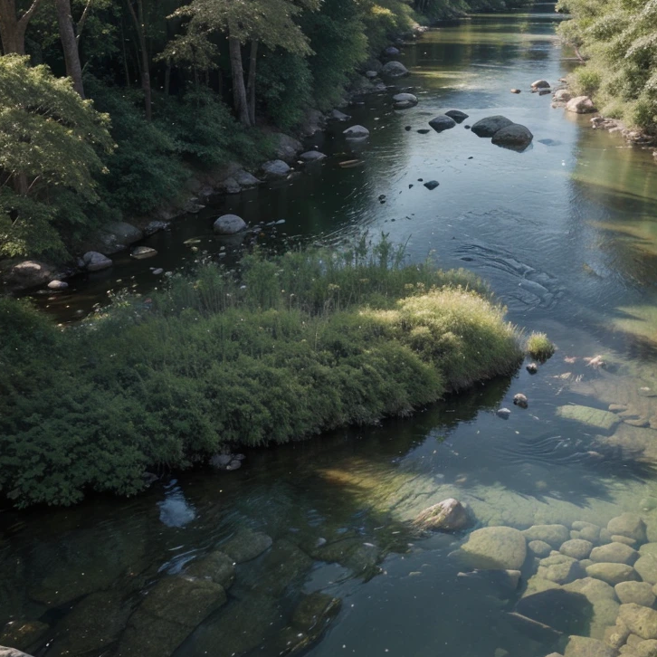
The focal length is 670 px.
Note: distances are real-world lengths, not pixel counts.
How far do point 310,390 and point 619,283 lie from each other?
9953mm

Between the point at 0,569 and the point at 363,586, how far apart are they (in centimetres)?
473

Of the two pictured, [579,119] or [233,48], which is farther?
[579,119]

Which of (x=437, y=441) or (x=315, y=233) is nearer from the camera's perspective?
(x=437, y=441)

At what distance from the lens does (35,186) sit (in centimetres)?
1697

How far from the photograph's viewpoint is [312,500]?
34.6 feet

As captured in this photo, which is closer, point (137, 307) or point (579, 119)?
point (137, 307)

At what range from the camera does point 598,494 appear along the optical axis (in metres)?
10.2

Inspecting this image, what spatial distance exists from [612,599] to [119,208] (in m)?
18.2

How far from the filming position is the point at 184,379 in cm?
1183

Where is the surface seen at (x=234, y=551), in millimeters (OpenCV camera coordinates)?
(-1250, 3012, 9351)

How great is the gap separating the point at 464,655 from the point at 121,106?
20636 mm

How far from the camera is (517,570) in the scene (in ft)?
28.8

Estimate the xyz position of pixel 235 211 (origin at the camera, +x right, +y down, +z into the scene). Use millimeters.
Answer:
(-3238, -4144, 23890)

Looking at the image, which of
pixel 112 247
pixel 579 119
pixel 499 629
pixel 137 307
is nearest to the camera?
pixel 499 629

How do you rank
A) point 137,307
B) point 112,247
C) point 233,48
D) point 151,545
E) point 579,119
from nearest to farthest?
point 151,545, point 137,307, point 112,247, point 233,48, point 579,119

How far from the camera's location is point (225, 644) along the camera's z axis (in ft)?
25.7

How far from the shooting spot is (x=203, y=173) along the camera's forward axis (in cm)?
2590

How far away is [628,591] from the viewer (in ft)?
27.2

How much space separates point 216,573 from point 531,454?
558 centimetres

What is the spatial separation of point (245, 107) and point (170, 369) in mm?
19568

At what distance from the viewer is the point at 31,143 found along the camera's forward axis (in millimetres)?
12815

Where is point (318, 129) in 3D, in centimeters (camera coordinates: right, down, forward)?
(-45, -1000, 3360)
